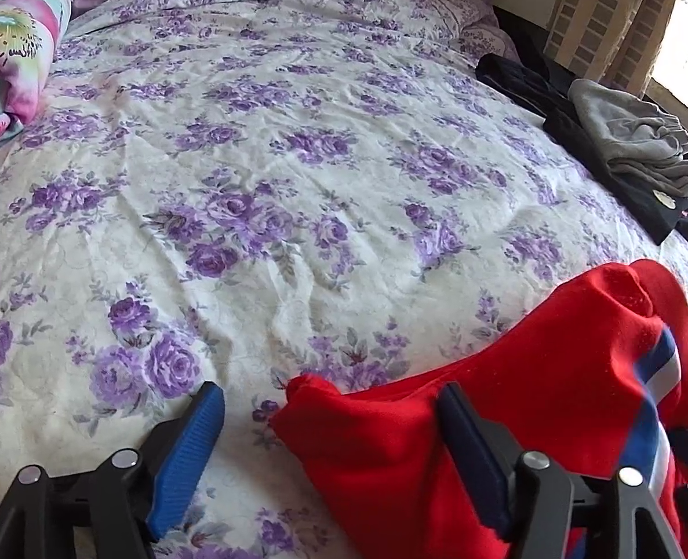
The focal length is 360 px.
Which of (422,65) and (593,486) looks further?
(422,65)

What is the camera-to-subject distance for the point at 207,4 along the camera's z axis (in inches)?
15.57

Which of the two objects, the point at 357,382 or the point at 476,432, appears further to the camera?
the point at 357,382

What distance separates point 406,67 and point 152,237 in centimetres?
41.6

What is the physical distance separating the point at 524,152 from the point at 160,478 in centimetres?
39.7

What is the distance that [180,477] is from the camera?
70mm

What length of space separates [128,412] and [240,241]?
3.58 inches

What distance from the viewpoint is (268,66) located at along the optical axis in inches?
12.51

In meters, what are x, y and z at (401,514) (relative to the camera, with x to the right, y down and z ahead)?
(0.016, 0.063, 0.081)

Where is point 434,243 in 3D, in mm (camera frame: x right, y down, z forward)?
(50, -20, 192)

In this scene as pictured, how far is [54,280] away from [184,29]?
0.45 metres

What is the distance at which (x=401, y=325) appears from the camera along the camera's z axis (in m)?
0.15

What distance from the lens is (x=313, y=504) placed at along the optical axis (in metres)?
0.09

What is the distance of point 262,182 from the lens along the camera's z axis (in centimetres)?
18.9

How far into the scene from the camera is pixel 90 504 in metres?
0.05

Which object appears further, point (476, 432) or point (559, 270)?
point (559, 270)

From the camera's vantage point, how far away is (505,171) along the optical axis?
10.82 inches

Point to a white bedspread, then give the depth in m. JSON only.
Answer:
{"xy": [273, 178], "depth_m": 0.193}
